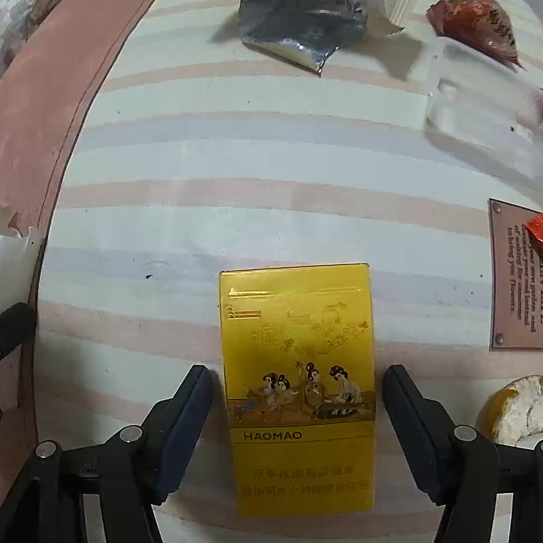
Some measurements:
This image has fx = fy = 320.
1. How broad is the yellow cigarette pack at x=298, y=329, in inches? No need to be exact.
~2 in.
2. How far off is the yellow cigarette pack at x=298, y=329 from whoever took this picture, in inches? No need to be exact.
~5 in.
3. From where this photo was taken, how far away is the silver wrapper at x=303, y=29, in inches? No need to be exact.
~5 in.
